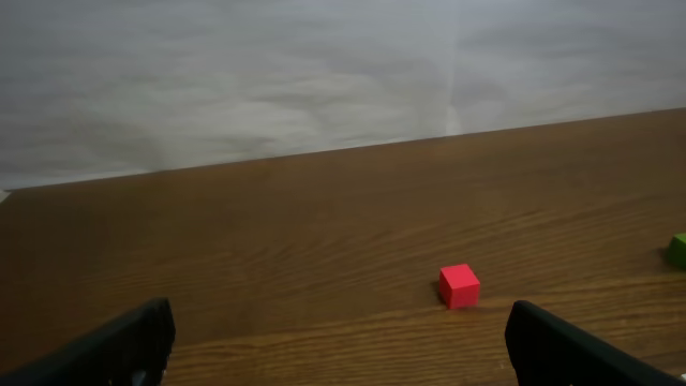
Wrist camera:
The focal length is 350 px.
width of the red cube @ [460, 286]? 34 mm
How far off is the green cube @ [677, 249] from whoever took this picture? 328 mm
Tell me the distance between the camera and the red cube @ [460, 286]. 301 mm
